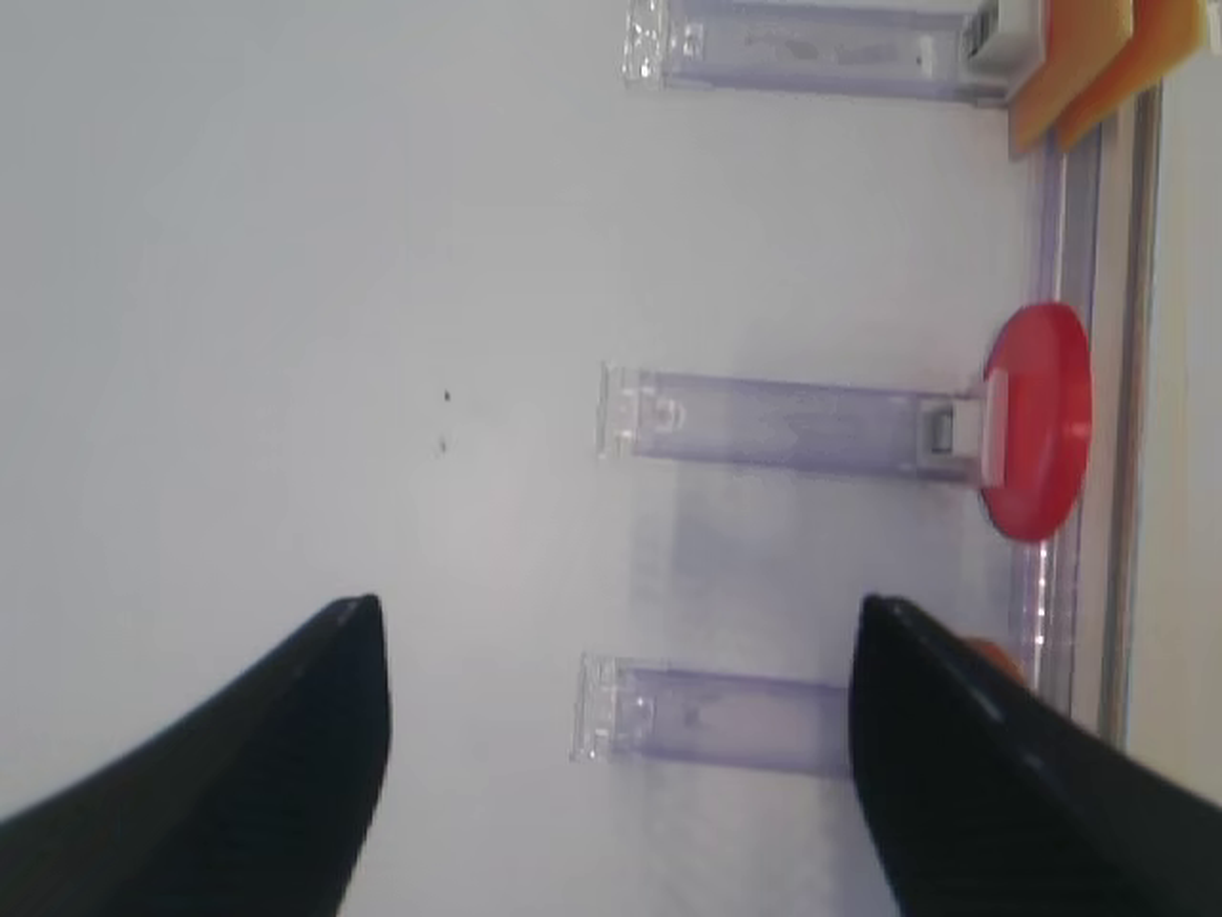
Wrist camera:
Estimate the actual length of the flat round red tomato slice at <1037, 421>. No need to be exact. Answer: About 8 cm.
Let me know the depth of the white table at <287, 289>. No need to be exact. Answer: About 38 cm.
